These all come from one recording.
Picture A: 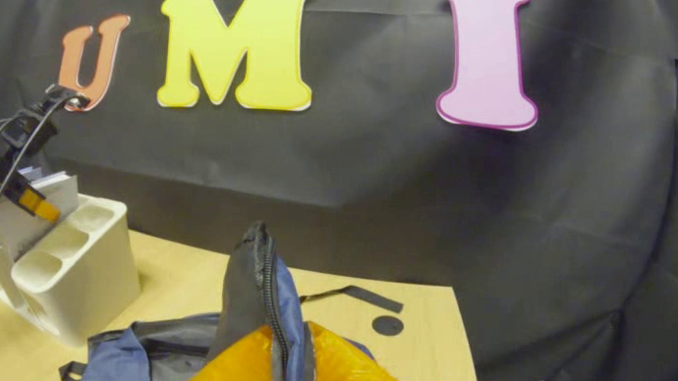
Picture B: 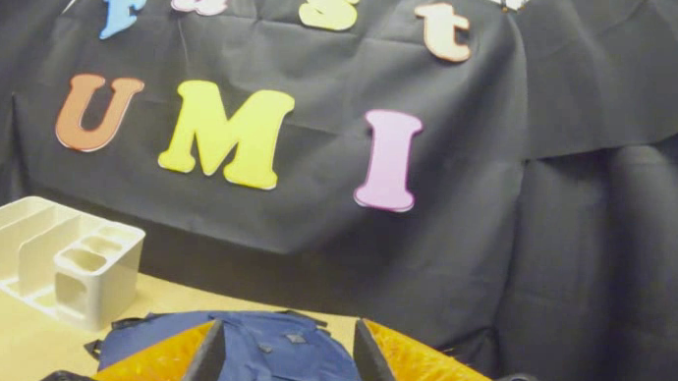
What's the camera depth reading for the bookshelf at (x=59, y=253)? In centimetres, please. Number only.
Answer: 39.4
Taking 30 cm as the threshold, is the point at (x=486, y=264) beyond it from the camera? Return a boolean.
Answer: True
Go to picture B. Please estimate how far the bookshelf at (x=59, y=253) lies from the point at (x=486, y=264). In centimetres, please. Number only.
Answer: 97.7
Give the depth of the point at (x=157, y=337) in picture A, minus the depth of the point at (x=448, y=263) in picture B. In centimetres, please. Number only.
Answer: -46.2
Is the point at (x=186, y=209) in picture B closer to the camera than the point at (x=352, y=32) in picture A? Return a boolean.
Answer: False
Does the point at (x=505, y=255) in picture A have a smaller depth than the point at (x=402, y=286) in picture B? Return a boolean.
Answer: True
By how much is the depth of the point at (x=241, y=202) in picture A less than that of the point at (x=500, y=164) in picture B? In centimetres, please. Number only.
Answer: 22.6
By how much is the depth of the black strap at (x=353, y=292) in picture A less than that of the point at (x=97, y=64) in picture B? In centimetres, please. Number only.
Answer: 24.8
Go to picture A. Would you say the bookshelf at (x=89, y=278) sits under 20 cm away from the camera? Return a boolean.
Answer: False
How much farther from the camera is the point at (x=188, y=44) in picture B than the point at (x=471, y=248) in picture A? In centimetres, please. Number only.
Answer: 31.3
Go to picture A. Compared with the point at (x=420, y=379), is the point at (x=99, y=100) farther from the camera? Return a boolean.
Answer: True
